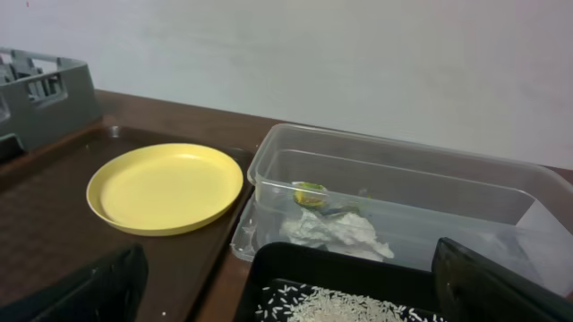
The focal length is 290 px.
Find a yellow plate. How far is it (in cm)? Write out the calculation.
Pixel: (164, 189)
Edge pixels: (87, 190), (240, 190)
Size in pixels = 240 - 87 = 153 px
Actual size ≈ 18.0 cm
Distance = focal length · actual size / size in pixels = 290 · 18.0 / 153 = 34.1 cm
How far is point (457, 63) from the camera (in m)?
0.499
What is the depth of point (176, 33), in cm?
57.9
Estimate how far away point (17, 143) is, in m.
0.412
